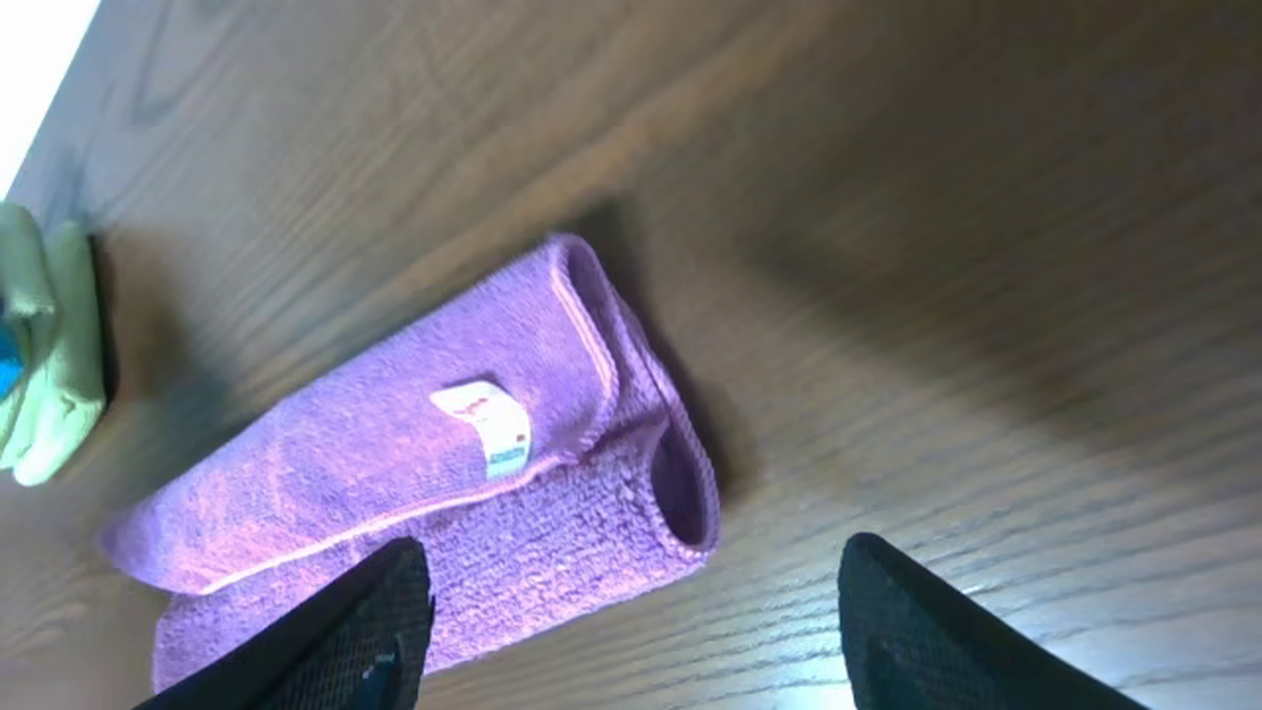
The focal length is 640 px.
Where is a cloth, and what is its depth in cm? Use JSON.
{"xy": [54, 401], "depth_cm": 38.2}
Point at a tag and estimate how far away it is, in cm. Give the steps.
Location: (476, 403)
Edge pixels: (463, 385), (522, 466)
Span in the image = √((522 - 463)² + (466 - 385)²) = 100 px
Real span ≈ 3.0 cm
Depth = focal length × real span / span in the image = 640 × 3.0 / 100 = 19.2 cm
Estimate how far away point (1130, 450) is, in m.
0.128
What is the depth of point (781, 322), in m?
0.167
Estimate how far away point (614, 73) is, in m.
0.195
